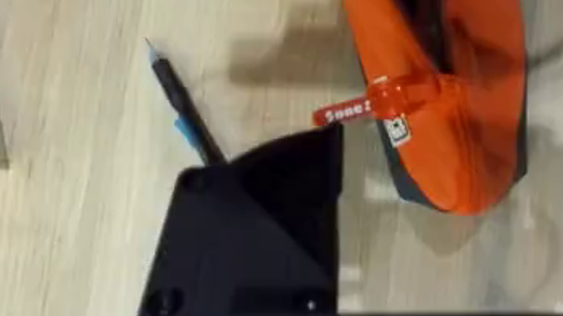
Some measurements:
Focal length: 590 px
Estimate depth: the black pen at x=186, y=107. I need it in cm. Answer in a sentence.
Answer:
The black pen at x=186, y=107 has a depth from the camera of 37.6 cm.
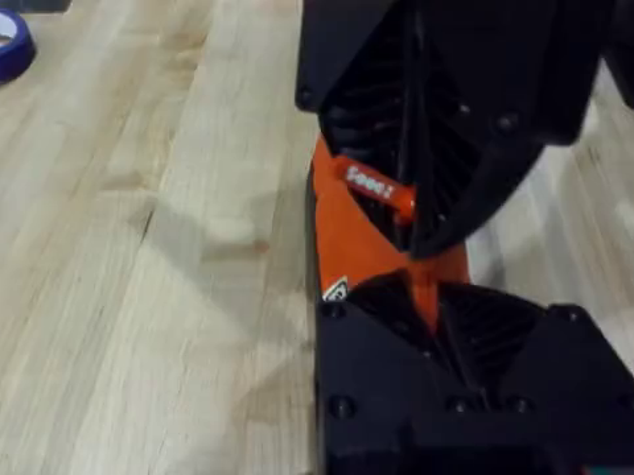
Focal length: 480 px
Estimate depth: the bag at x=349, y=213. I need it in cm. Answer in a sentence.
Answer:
The bag at x=349, y=213 has a depth from the camera of 21.5 cm.
